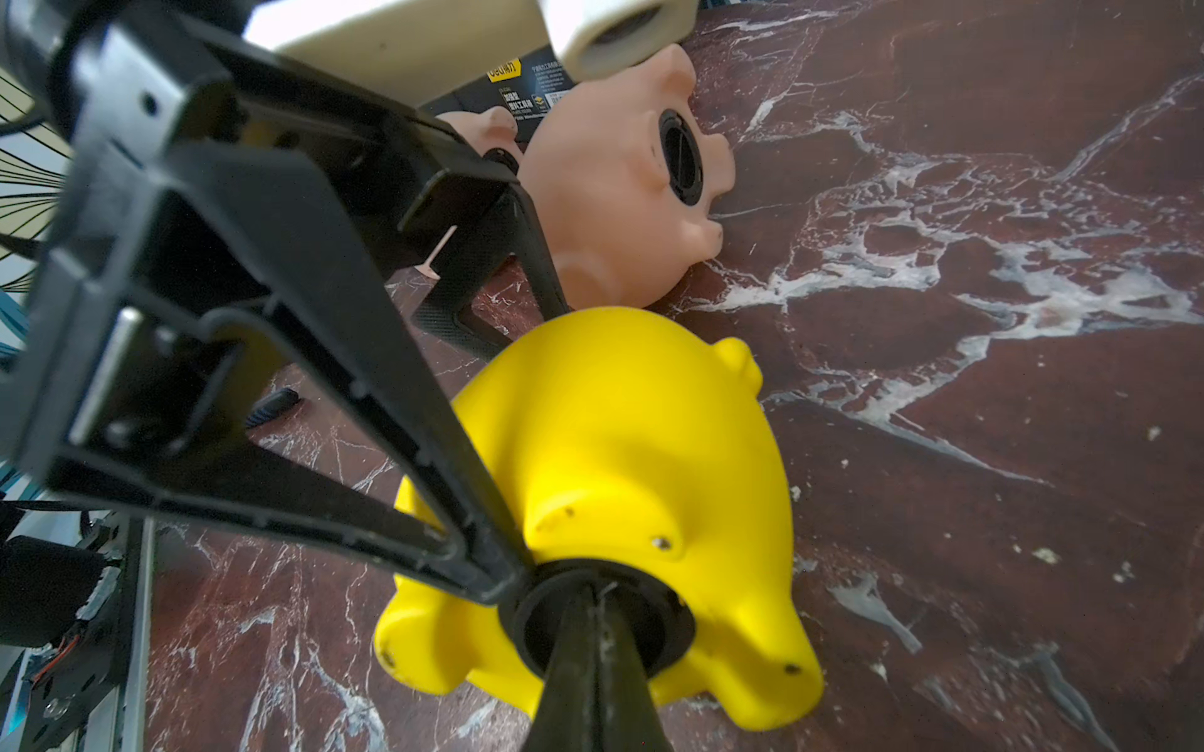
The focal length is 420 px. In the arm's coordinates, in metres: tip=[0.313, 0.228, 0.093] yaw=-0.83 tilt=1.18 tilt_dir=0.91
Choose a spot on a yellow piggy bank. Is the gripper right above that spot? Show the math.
Yellow piggy bank: at (637, 441)
Spot straight below the gripper: (593, 611)
Offset right in the picture ~ 0.020 m
Offset up in the picture ~ 0.023 m
Picture right, in the arm's axes = (cos(yaw), sin(yaw)) = (cos(-0.83), sin(-0.83)) = (0.675, -0.738)
Picture up, in the arm's axes = (-sin(yaw), cos(yaw)) = (0.738, 0.675)
Move = offset right * picture right + offset up * picture up = 0.020 * (0.675, -0.738) + 0.023 * (0.738, 0.675) = (0.030, 0.001) m
New position = tip + move = (0.313, 0.228) + (0.030, 0.001) = (0.343, 0.229) m
Distance to move = sqrt(0.030**2 + 0.001**2) = 0.030 m
Lined up (within 0.02 m)? 0.030 >= 0.02, so no
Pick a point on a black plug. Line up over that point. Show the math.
Black plug: at (664, 629)
Spot straight below the gripper: (593, 611)
Offset right in the picture ~ 0.016 m
Offset up in the picture ~ -0.005 m
Picture right, in the arm's axes = (cos(yaw), sin(yaw)) = (cos(-0.83), sin(-0.83)) = (0.675, -0.738)
Picture up, in the arm's axes = (-sin(yaw), cos(yaw)) = (0.738, 0.675)
Move = offset right * picture right + offset up * picture up = 0.016 * (0.675, -0.738) + (-0.005) * (0.738, 0.675) = (0.007, -0.015) m
New position = tip + move = (0.313, 0.228) + (0.007, -0.015) = (0.320, 0.213) m
Distance to move = sqrt(0.007**2 + (-0.015)**2) = 0.017 m
Already lined up (within 0.02 m)? 0.017 < 0.02, so yes
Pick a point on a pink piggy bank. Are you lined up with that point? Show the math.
Pink piggy bank: at (607, 216)
Spot straight below the gripper: (593, 611)
Offset right in the picture ~ 0.005 m
Offset up in the picture ~ 0.149 m
Picture right, in the arm's axes = (cos(yaw), sin(yaw)) = (cos(-0.83), sin(-0.83)) = (0.675, -0.738)
Picture up, in the arm's axes = (-sin(yaw), cos(yaw)) = (0.738, 0.675)
Move = offset right * picture right + offset up * picture up = 0.005 * (0.675, -0.738) + 0.149 * (0.738, 0.675) = (0.113, 0.097) m
New position = tip + move = (0.313, 0.228) + (0.113, 0.097) = (0.426, 0.325) m
Distance to move = sqrt(0.113**2 + 0.097**2) = 0.149 m
Lined up (within 0.02 m)? 0.149 >= 0.02, so no
